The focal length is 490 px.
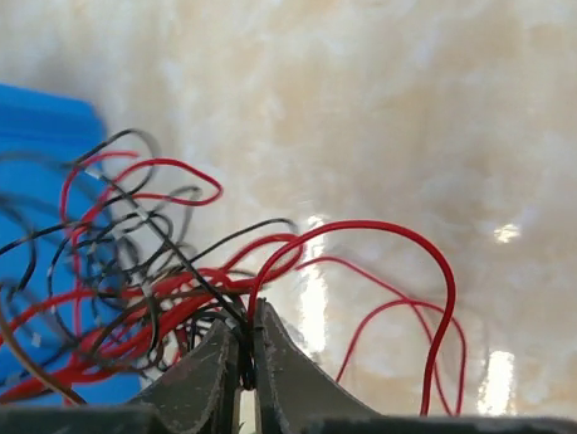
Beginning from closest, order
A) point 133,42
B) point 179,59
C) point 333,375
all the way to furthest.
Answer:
1. point 333,375
2. point 179,59
3. point 133,42

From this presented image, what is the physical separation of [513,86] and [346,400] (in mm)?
166

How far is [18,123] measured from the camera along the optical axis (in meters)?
0.276

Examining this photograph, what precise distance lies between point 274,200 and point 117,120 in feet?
0.442

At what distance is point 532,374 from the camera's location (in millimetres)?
197

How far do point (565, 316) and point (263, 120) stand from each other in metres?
0.165

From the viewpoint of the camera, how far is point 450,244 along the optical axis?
21.3 cm

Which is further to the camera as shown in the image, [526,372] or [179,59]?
[179,59]

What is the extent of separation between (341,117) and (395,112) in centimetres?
2.6

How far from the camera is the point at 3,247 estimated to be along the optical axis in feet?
0.837

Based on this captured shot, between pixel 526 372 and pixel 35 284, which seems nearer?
pixel 526 372

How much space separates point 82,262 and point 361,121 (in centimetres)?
18.7

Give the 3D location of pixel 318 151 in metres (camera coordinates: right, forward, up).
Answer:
(0.014, 0.245, 0.032)

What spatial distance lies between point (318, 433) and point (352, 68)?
0.220m

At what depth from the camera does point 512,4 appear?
0.654 feet

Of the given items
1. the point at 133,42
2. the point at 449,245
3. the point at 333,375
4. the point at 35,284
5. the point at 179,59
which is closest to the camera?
the point at 449,245

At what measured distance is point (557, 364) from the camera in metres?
0.192

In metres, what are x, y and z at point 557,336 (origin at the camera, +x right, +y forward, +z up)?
(0.104, 0.192, -0.046)

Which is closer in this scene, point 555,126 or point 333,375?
point 555,126

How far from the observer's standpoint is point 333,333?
24.3 centimetres

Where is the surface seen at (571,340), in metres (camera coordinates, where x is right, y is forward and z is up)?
(0.108, 0.190, -0.047)

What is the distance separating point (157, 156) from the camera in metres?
0.304

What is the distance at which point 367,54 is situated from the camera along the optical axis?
0.231m
